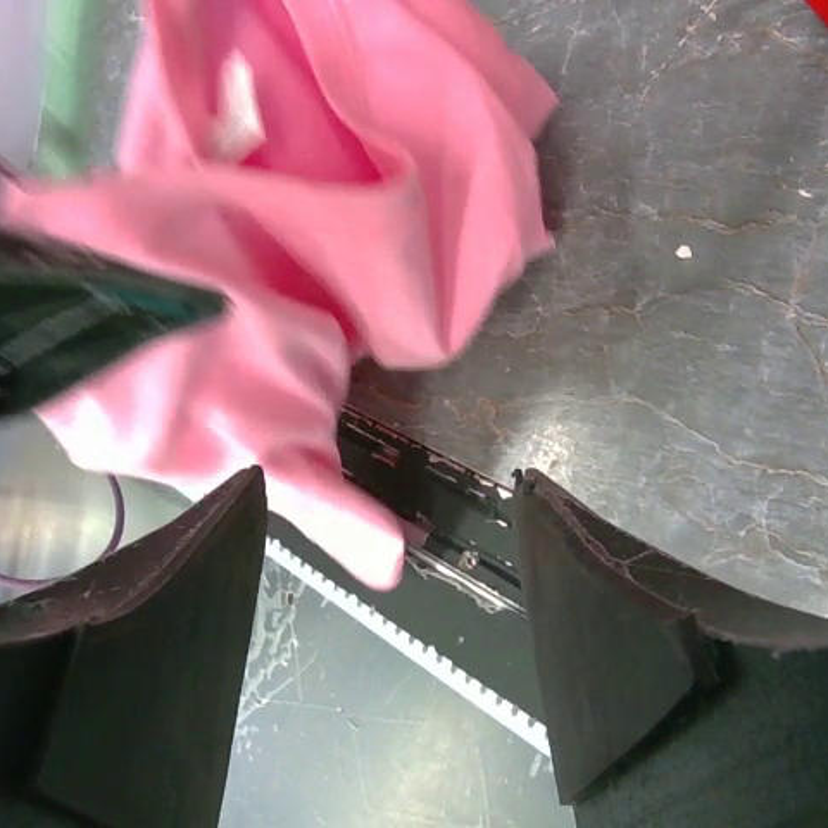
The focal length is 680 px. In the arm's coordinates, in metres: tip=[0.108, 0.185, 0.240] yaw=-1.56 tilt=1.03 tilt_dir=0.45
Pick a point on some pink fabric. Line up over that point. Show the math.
Pink fabric: pixel (414, 138)
Going straight down, the gripper lands at: (656, 449)
Error right in the image ≈ -0.071 m
Error up in the image ≈ 0.135 m
Image right, in the arm's axes = (cos(yaw), sin(yaw)) = (cos(-1.56), sin(-1.56)) = (0.011, -1.000)
Image up, in the arm's axes = (-sin(yaw), cos(yaw)) = (1.000, 0.011)
Move = error right × image right + error up × image up = -0.071 × (0.011, -1.000) + 0.135 × (1.000, 0.011) = (0.134, 0.072) m
Target = tip + move = (0.108, 0.185) + (0.134, 0.072) = (0.242, 0.257) m
Length of the move = √(0.134² + 0.072²) = 0.152 m
Already lined up (within 0.02 m)? 0.152 ≥ 0.02, so no
